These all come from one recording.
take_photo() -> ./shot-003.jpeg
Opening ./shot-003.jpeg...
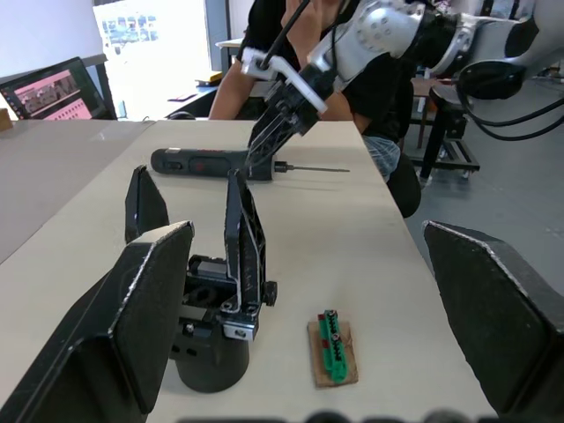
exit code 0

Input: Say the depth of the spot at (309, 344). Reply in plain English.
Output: About 9.5 inches.
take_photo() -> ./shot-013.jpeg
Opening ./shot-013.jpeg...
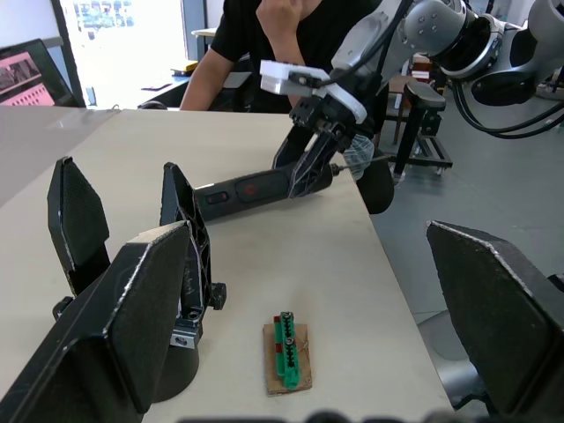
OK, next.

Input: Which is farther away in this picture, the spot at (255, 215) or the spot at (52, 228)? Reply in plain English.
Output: The spot at (255, 215) is the more distant one.
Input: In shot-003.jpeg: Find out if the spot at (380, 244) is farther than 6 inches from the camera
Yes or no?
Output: yes
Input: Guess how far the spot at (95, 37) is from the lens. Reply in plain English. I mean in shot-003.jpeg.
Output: Approximately 40.9 inches.
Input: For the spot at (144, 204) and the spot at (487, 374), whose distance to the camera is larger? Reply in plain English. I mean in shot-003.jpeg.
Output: The spot at (144, 204) lies farther out.
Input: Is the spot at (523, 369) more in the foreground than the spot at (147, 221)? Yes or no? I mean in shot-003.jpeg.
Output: yes
